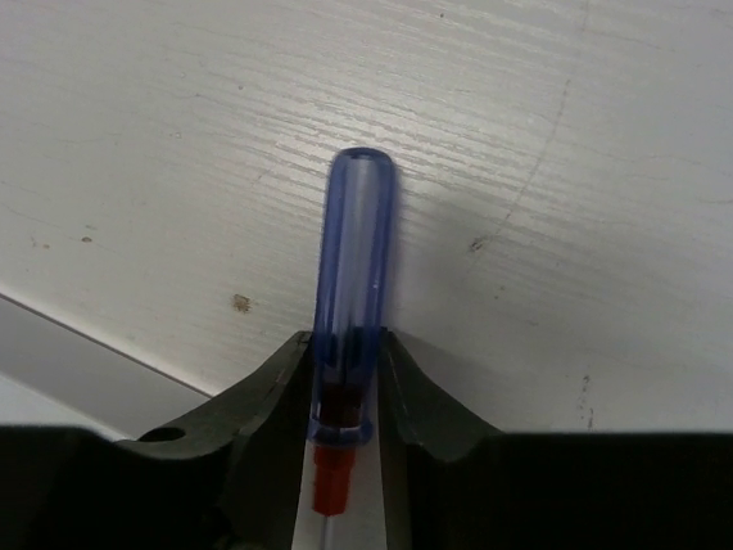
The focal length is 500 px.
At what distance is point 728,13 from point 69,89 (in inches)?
7.39

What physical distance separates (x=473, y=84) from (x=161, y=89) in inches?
3.65

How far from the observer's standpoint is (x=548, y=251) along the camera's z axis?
5.56 inches

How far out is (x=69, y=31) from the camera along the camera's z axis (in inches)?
6.10

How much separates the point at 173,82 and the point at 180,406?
0.100 m

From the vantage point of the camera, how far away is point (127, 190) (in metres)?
0.157

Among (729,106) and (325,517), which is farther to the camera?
(325,517)

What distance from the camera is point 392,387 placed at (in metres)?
0.101

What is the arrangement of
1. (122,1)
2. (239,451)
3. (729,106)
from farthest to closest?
(122,1) > (729,106) > (239,451)

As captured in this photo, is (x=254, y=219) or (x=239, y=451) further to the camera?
(x=254, y=219)

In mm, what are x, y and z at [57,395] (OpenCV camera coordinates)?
(-103, 40, 165)

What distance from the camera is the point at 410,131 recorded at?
0.143m

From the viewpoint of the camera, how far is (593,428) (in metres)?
0.144

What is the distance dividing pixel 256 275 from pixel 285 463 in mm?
67

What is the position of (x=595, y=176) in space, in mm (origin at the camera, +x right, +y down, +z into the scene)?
(63, -27, 138)

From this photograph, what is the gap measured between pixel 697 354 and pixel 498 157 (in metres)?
0.078

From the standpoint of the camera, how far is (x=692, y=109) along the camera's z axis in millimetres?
133

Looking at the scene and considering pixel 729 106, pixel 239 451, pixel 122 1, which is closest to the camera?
pixel 239 451

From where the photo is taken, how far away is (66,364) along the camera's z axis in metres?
0.163

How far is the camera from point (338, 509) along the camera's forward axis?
14.7 centimetres

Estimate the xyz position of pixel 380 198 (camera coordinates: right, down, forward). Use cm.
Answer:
(0.4, -2.1, 14.2)

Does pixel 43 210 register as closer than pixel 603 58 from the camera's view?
No
